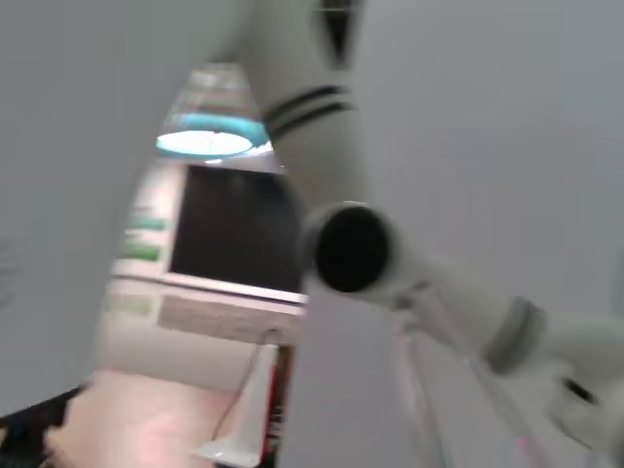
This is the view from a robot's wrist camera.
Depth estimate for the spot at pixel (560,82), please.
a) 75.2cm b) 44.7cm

a) 75.2cm

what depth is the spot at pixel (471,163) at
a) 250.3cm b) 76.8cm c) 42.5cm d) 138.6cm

b) 76.8cm

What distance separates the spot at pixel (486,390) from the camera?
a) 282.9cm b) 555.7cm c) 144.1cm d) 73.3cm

d) 73.3cm

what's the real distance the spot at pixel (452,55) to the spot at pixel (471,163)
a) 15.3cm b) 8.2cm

a) 15.3cm

